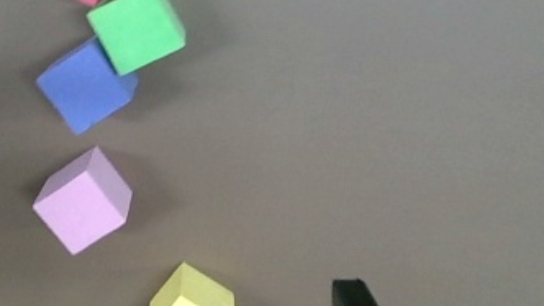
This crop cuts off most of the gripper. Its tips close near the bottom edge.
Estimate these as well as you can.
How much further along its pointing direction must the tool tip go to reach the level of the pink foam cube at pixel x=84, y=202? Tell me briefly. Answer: Around 15.1 in to go.
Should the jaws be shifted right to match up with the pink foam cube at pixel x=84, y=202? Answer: nope
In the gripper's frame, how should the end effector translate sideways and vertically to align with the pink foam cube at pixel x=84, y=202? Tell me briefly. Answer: Move 3.1 in to the left and 4.3 in down.
